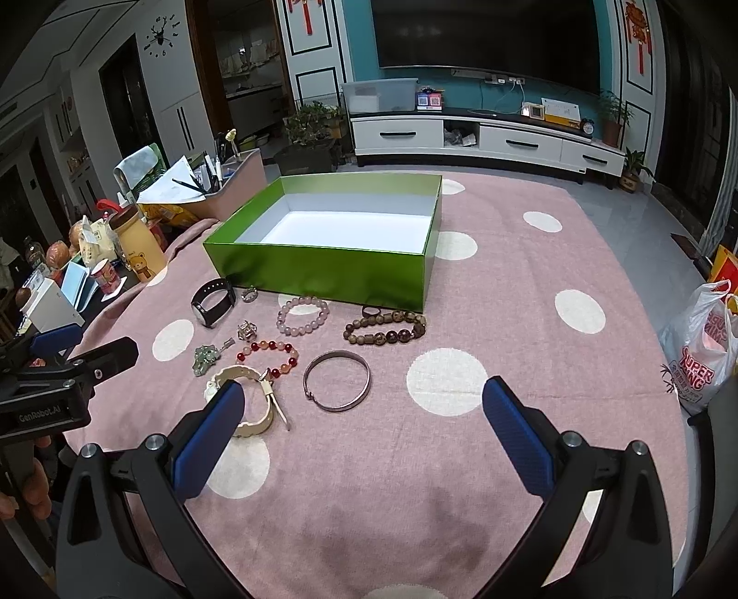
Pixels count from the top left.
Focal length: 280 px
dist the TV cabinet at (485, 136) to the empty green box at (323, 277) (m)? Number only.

1.78

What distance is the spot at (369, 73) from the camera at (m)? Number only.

1.58

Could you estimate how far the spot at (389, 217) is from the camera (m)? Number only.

0.43

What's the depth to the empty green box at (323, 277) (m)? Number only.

0.29

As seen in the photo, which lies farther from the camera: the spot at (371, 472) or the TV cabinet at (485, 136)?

TV cabinet at (485, 136)

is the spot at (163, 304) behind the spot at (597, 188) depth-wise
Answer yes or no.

No.

